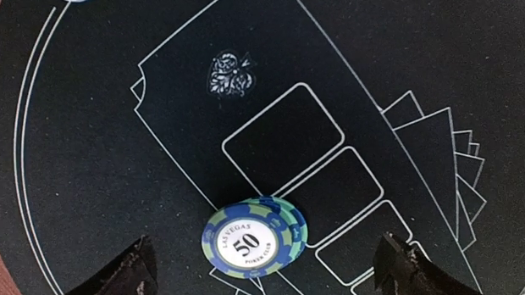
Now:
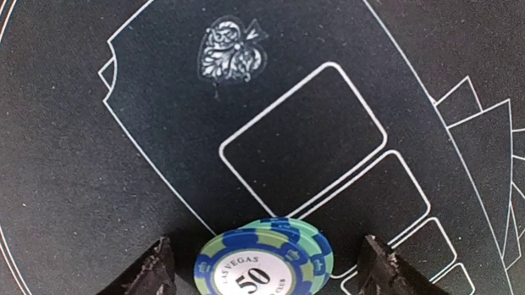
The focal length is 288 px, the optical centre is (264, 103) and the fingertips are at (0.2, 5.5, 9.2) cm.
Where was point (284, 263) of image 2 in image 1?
[269, 230]
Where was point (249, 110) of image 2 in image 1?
[243, 117]
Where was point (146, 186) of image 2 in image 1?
[165, 174]
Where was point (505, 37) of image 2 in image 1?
[443, 59]
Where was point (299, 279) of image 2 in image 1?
[281, 243]
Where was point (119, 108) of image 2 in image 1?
[147, 115]
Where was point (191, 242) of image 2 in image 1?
[199, 216]
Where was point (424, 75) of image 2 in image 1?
[373, 90]
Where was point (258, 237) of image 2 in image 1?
[250, 208]
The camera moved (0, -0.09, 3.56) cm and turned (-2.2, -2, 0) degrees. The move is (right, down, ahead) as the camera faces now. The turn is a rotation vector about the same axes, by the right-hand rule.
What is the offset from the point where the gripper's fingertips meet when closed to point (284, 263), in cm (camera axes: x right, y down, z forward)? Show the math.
Same point in image 1: (269, 230)
Lens distortion: too large to triangulate
Depth ≈ 8.1 cm
Right of the camera ≈ 0.7 cm
Down from the camera ≈ 5.1 cm
From the fingertips = (right, down, depth) - fingertips = (0.7, 5.1, 8.1) - (0.2, 5.5, 9.2) = (0.5, -0.4, -1.1) cm
Is that point where the fingertips would close? yes
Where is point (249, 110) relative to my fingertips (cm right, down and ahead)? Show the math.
Same point in image 1: (243, 117)
Lens distortion: small
Corrected for the turn = (243, 117) rotated by (2.2, 2, 0) degrees = (253, 106)
Disparity in x = 253 - 249 = 4 px, too small to triangulate
Depth ≈ 8.6 cm
Right of the camera = (x - centre x) * depth / focal length = (249 - 264) * 8.6 / 288 = -0.4 cm
Down from the camera = (y - centre y) * depth / focal length = (110 - 103) * 8.6 / 288 = 0.2 cm
From the fingertips = (right, down, depth) - fingertips = (-0.4, 0.2, 8.6) - (0.2, 5.5, 9.2) = (-0.6, -5.3, -0.6) cm
Is that point where the fingertips would close? no
